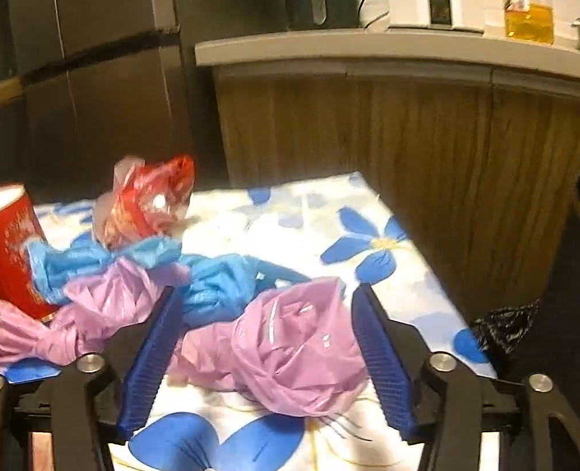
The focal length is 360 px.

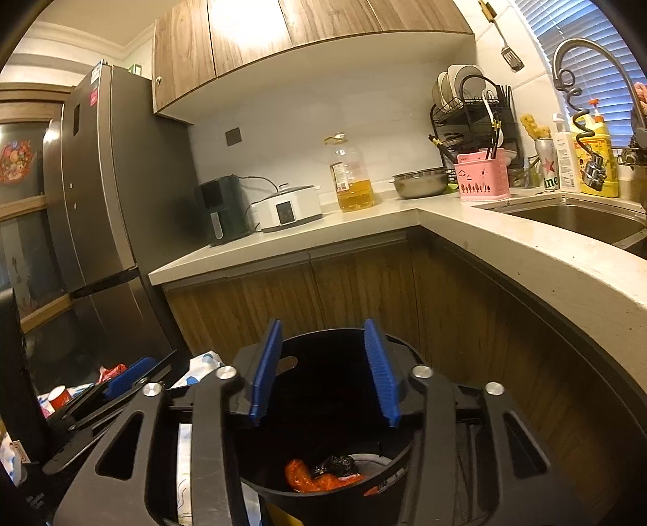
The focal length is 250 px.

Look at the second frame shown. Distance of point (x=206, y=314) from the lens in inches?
32.9 inches
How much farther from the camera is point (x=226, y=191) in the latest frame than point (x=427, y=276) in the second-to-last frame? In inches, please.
31.6 inches
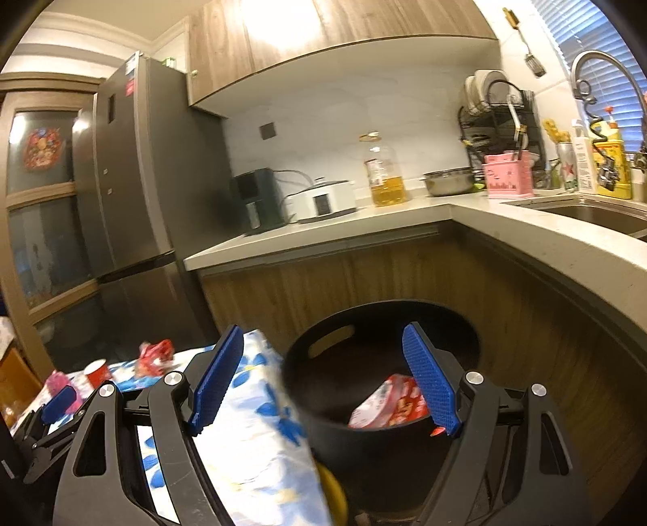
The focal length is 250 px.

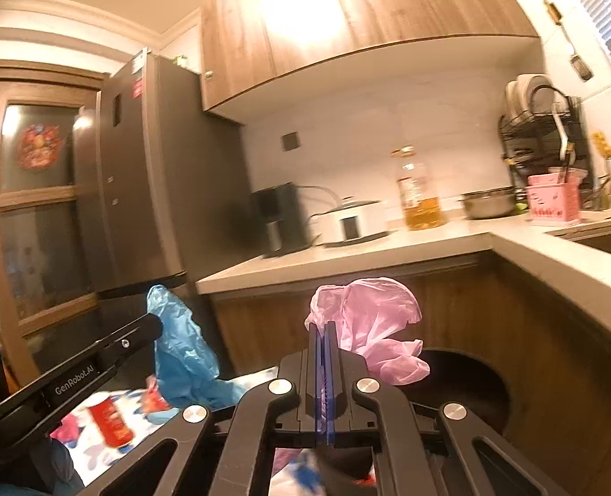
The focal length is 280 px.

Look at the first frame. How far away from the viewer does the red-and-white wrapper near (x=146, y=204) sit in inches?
10.3 inches
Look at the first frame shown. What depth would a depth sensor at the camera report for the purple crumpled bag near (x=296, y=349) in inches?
5.8 inches
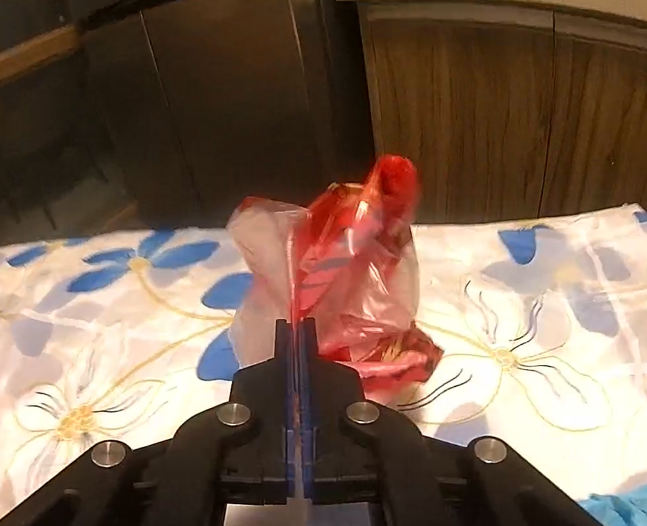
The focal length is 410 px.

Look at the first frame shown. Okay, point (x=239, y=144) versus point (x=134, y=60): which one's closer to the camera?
point (x=134, y=60)
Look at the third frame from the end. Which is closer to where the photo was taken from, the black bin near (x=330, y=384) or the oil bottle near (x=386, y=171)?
the black bin
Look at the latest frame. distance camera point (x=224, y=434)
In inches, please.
2.9 inches
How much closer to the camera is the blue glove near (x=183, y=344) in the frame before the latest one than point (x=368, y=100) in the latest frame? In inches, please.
20.8 inches
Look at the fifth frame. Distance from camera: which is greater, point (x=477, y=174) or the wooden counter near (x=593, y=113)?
point (x=477, y=174)
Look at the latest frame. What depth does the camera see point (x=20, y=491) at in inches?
4.8 inches
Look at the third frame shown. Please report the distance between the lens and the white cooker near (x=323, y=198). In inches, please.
38.1 inches
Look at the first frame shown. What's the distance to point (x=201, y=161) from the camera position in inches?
32.1 inches
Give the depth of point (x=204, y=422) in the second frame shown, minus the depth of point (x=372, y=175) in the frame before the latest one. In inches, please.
-46.8 inches
